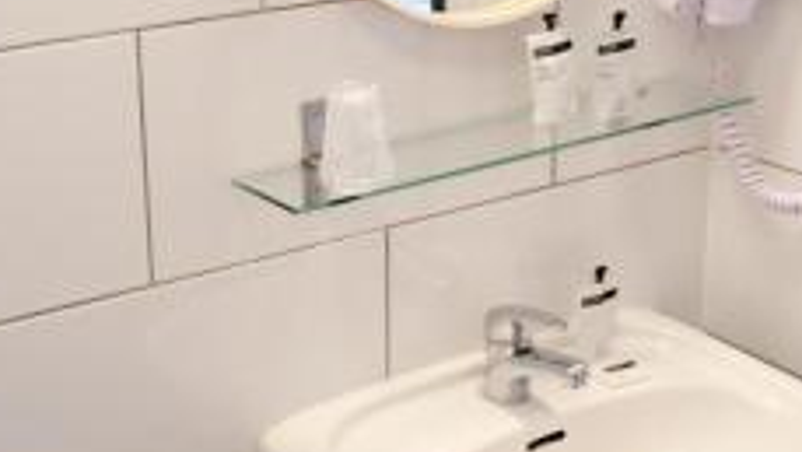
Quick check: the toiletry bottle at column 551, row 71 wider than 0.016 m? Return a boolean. True
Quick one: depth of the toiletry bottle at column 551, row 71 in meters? Roughly 2.12 m.
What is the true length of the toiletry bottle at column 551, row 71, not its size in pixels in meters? Roughly 0.11 m.
